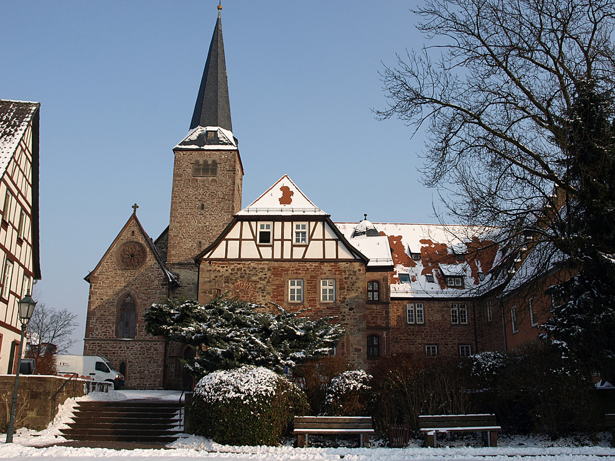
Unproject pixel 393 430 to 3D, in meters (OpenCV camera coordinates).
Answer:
(1.71, 4.00, 11.53)

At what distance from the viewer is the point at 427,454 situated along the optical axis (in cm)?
1039

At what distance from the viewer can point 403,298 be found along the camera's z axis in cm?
3024

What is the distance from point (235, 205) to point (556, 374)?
78.1 feet

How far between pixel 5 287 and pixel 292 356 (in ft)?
33.3

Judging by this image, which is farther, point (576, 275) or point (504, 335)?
point (504, 335)

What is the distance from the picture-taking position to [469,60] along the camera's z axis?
15.0 meters

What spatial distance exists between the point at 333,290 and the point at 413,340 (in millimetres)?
7970

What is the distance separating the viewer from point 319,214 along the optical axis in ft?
81.3

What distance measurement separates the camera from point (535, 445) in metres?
11.4

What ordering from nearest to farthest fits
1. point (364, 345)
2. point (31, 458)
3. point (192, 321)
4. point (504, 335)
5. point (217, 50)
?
point (31, 458)
point (192, 321)
point (364, 345)
point (504, 335)
point (217, 50)

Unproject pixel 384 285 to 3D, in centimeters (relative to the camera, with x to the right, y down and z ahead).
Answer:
(382, 272, 2845)

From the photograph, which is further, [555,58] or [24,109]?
[24,109]

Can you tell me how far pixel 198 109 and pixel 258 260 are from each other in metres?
14.8

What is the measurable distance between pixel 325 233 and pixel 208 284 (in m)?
5.36

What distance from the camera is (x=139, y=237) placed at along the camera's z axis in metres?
29.0

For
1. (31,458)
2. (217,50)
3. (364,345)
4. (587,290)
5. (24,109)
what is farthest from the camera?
(217,50)

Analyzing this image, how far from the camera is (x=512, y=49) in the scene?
1444cm

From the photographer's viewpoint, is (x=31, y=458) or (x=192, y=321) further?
(x=192, y=321)

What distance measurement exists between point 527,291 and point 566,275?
7.15 metres

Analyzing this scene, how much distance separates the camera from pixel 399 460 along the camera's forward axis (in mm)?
9665

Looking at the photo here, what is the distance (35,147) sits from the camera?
21.0 meters

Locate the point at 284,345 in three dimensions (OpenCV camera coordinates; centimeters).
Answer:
(-61, 301, 1516)
